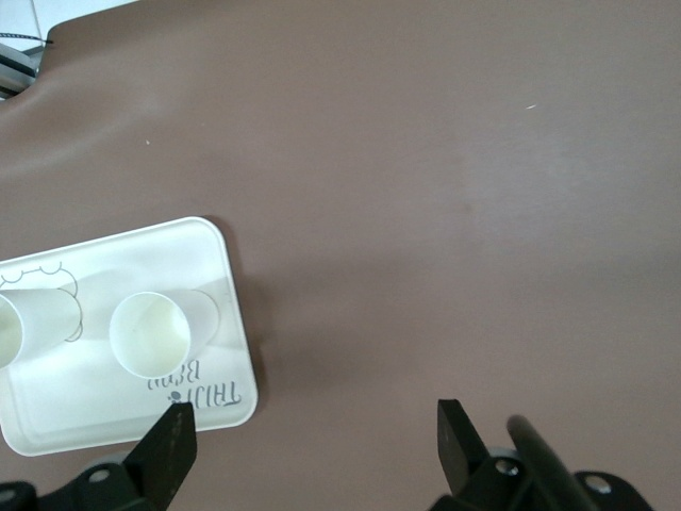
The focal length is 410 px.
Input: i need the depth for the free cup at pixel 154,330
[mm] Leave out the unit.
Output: 402
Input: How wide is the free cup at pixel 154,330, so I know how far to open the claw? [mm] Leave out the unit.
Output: 92
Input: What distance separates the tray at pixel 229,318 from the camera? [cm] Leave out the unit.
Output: 42.5
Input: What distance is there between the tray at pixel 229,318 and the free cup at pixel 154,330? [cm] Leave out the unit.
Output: 7.2
